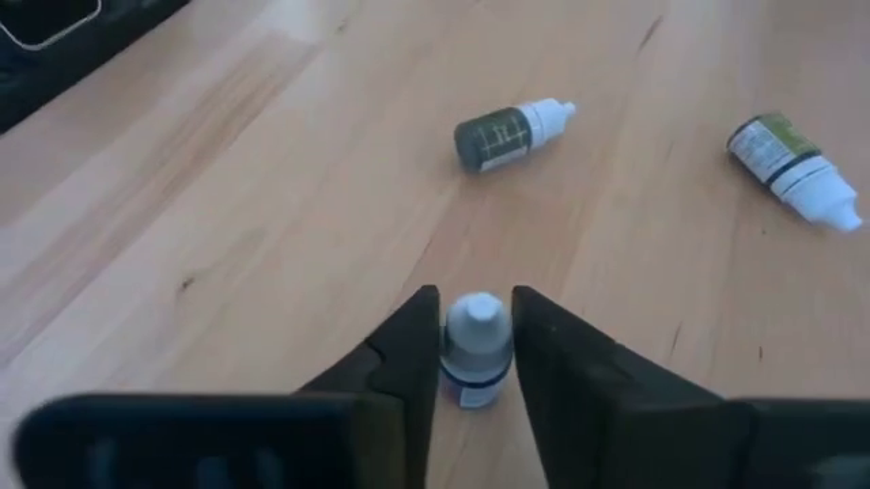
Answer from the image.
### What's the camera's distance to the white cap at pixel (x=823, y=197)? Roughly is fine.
6 in.

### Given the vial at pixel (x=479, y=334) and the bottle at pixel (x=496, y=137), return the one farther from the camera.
Farther: the bottle

